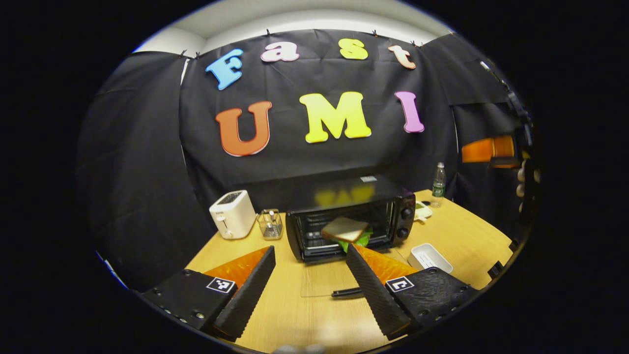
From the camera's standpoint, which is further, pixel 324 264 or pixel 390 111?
pixel 390 111

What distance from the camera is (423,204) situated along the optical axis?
524 mm

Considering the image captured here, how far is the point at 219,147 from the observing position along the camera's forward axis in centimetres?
65.6

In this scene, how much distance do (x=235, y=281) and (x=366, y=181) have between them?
465mm

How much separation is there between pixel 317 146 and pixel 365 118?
294mm

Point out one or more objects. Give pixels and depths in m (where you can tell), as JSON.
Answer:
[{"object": "black electric oven", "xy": [351, 216]}, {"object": "handle", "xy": [346, 293], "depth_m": 0.237}, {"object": "small glass jar", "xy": [270, 223]}, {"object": "white toaster", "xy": [232, 214], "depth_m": 0.460}]

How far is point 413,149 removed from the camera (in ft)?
2.311

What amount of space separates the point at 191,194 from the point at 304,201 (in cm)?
65.4

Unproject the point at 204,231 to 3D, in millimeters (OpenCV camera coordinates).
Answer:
(-601, 323, 682)

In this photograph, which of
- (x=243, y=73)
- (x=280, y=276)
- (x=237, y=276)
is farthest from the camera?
(x=243, y=73)

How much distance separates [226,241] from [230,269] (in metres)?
0.506

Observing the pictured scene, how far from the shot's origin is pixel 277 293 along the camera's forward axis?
26.9cm

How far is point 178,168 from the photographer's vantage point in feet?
1.839

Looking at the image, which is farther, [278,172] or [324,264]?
[278,172]

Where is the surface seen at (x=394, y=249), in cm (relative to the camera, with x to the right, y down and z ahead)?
(23.3, 22.0, 35.9)

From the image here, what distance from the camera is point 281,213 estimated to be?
0.734 m

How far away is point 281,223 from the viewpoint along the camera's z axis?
1.832ft

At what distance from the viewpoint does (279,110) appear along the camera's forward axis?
657 mm
